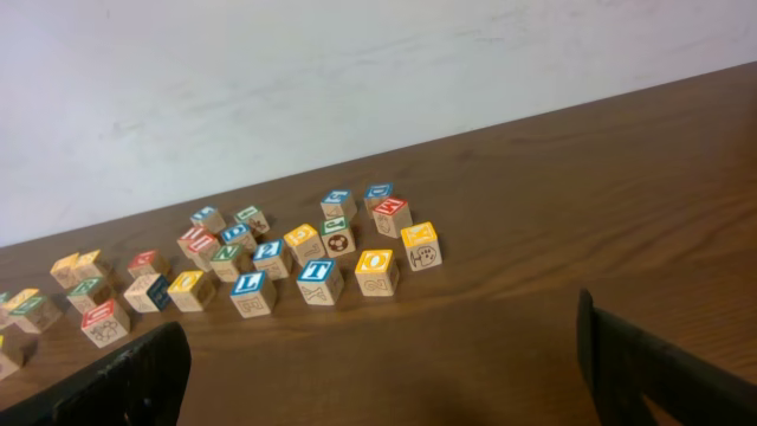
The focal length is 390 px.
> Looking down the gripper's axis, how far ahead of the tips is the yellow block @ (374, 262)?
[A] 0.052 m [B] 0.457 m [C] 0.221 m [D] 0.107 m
[C] 0.221 m
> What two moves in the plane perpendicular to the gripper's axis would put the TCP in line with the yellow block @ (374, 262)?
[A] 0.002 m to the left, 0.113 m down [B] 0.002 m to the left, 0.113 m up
[A] 0.002 m to the left, 0.113 m down
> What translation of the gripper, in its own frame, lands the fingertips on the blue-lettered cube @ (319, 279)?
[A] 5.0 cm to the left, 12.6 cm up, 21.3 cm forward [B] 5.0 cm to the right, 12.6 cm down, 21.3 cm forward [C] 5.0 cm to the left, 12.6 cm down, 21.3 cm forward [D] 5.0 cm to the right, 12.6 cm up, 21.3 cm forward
[C] 5.0 cm to the left, 12.6 cm down, 21.3 cm forward
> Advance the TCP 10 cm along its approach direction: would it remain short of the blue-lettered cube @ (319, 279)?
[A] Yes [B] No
[A] Yes
